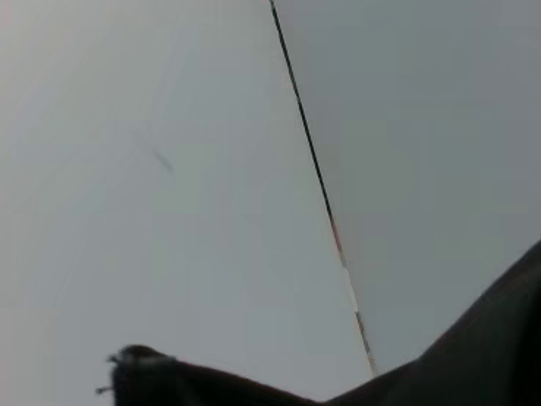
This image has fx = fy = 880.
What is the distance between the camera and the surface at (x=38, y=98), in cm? 83.5 cm
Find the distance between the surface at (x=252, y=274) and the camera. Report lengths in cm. 89.5 cm
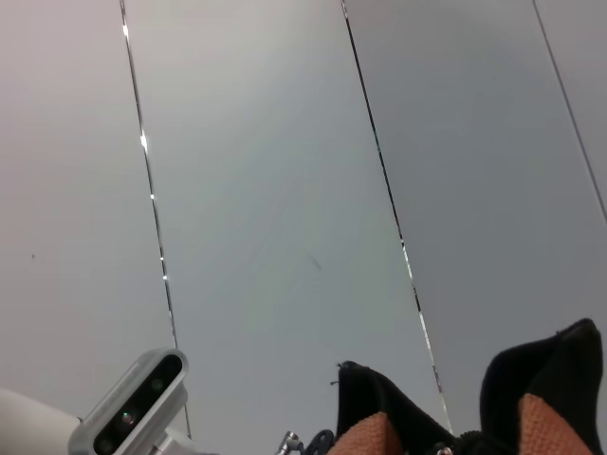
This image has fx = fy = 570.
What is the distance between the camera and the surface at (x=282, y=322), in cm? 87.9 cm
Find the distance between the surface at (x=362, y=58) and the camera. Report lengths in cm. 103.7 cm
